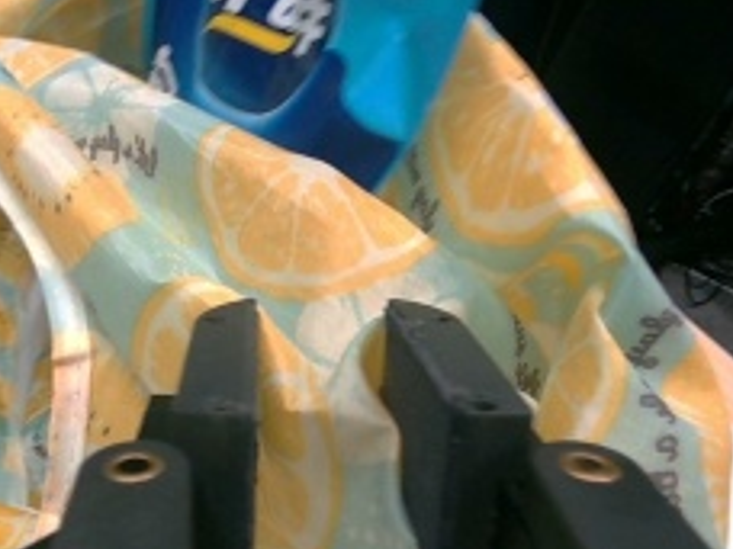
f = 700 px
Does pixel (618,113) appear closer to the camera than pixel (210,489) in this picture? No.
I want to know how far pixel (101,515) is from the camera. 0.058 meters.
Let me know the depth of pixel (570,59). 1.609 meters.
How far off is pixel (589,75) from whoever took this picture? 1.601 meters.
